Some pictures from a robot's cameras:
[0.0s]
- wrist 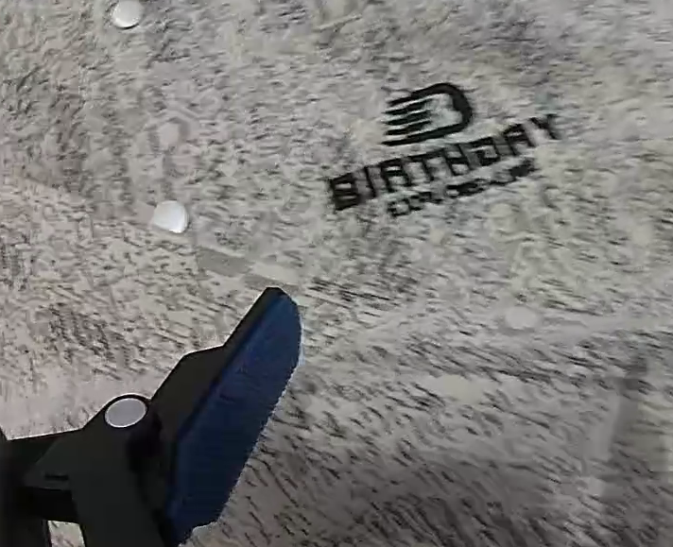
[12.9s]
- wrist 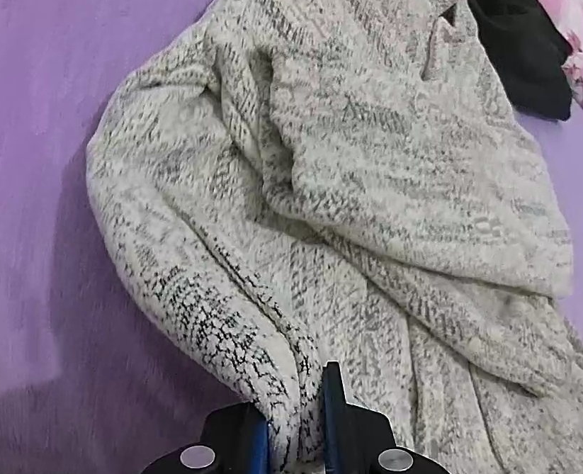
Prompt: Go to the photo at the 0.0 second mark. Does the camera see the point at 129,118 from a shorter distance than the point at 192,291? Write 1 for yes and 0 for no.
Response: 0

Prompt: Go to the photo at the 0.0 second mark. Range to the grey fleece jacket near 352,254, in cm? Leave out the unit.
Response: 22.2

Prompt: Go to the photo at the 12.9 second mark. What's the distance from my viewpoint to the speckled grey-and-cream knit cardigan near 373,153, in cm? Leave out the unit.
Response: 32.6

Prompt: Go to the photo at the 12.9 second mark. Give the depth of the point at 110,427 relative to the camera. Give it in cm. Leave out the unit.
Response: 20.8

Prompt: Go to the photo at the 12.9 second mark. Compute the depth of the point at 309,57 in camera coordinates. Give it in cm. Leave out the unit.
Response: 28.8

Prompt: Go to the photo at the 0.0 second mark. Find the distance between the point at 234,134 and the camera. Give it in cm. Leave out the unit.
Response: 24.1

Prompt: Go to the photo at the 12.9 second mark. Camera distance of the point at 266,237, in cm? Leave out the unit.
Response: 28.4

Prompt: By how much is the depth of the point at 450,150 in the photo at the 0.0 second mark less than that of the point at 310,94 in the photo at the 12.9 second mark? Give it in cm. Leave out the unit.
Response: 5.2

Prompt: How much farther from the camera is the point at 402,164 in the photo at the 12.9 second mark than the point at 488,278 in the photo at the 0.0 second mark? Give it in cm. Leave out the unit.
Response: 13.4

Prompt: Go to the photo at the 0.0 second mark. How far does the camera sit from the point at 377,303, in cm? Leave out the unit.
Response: 20.4

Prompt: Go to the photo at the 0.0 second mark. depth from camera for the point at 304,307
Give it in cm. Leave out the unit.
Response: 20.6

